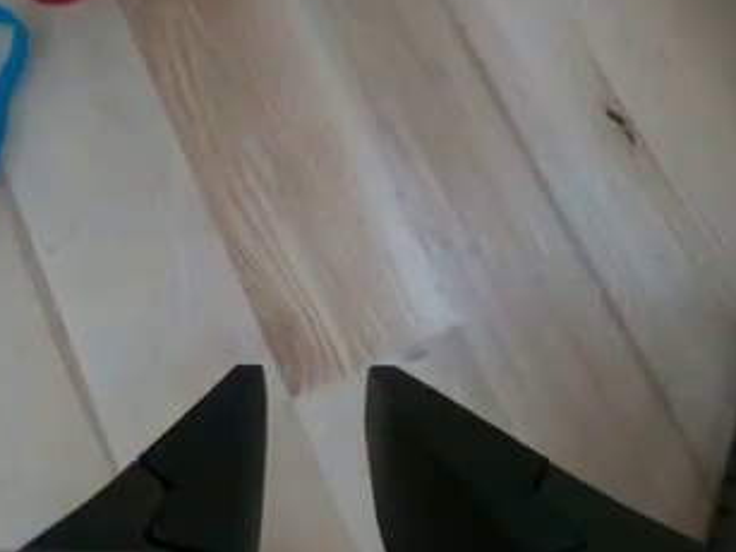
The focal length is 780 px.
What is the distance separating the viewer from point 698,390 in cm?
19.3

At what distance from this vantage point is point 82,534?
0.190 ft

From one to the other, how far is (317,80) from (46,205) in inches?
2.98

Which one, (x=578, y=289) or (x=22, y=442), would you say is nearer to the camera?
(x=22, y=442)

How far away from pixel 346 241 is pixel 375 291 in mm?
14

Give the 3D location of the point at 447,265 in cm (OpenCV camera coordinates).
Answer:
(1.8, -0.3, 19.3)

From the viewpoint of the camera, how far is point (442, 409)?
0.09 meters

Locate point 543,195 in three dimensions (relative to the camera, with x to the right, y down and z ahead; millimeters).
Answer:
(42, -20, 199)

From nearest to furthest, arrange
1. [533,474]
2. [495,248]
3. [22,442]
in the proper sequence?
[533,474] < [22,442] < [495,248]

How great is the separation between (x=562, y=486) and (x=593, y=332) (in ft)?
0.41

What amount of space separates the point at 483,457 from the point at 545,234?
125 millimetres

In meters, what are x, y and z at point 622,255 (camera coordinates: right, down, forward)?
(0.059, -0.005, 0.198)

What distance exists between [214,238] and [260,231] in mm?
11

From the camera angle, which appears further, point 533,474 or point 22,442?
point 22,442

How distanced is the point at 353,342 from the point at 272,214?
1.45 inches

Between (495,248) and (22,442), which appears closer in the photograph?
(22,442)

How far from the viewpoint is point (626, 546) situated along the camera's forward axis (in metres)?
0.06

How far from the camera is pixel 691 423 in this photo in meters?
0.19

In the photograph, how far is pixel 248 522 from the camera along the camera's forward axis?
79mm

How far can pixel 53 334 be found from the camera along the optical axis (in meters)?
0.18

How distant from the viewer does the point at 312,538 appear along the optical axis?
0.18m

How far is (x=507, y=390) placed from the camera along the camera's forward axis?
0.19m

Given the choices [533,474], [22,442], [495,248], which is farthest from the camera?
[495,248]
